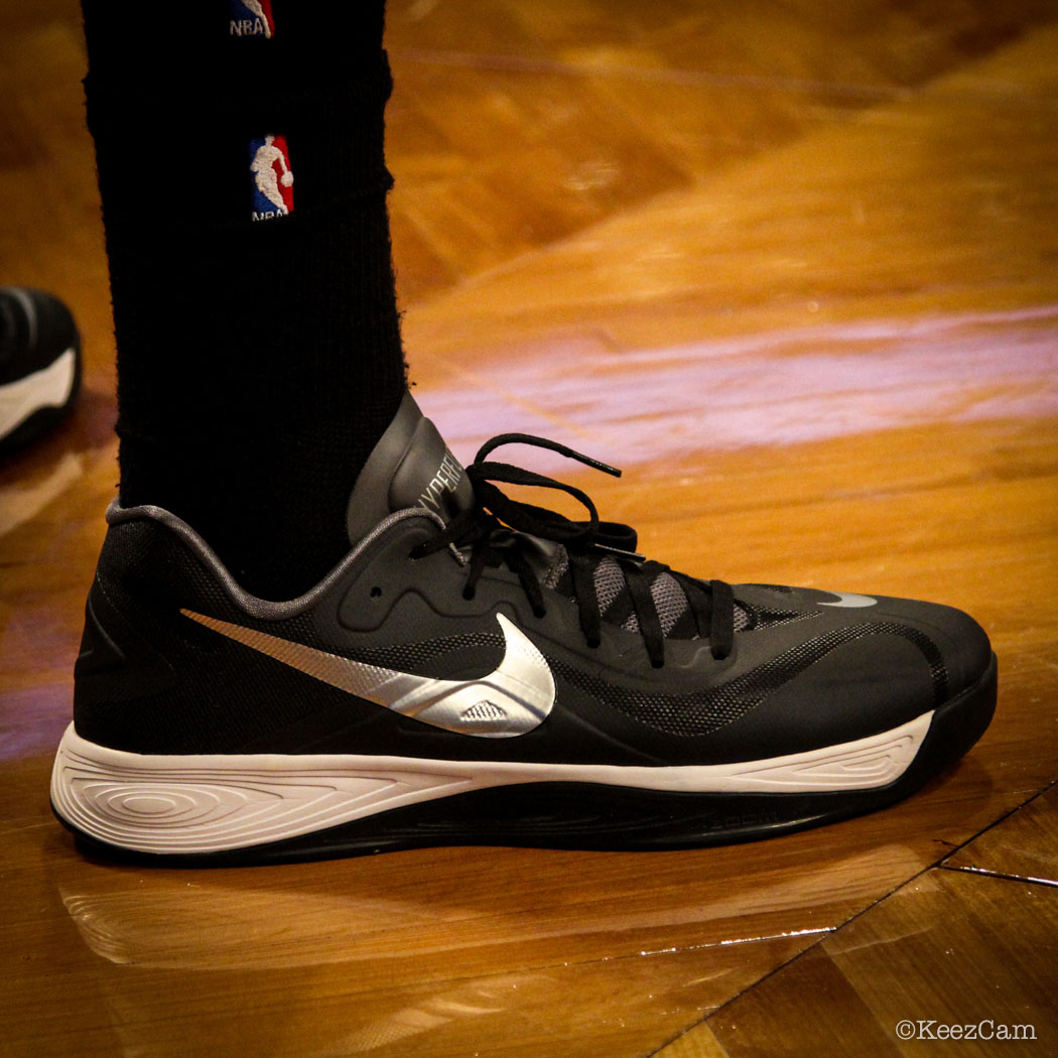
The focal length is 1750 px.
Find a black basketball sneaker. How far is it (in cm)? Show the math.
Pixel: (490, 689)
Endpoints: (78, 682), (992, 689)
Apparent span = √((992 − 78)² + (689 − 682)²) = 914 px
Actual span ≈ 32.0 cm
Depth = focal length × actual span / apparent span = 1750 × 32.0 / 914 = 61.3 cm
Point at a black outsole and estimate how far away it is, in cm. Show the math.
Pixel: (607, 807)
Endpoints: (86, 851), (987, 724)
Apparent span = √((987 − 86)² + (851 − 724)²) = 910 px
Actual span ≈ 32.3 cm
Depth = focal length × actual span / apparent span = 1750 × 32.3 / 910 = 62.1 cm
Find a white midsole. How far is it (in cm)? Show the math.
Pixel: (388, 782)
Endpoints: (51, 801), (909, 763)
Apparent span = √((909 − 51)² + (801 − 763)²) = 859 px
Actual span ≈ 30.2 cm
Depth = focal length × actual span / apparent span = 1750 × 30.2 / 859 = 61.5 cm
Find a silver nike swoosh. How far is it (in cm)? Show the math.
Pixel: (427, 695)
Endpoints: (183, 613), (551, 704)
Apparent span = √((551 − 183)² + (704 − 613)²) = 379 px
Actual span ≈ 13.1 cm
Depth = focal length × actual span / apparent span = 1750 × 13.1 / 379 = 60.5 cm
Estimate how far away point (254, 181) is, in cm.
54.3
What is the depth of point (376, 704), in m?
0.60
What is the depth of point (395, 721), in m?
0.61
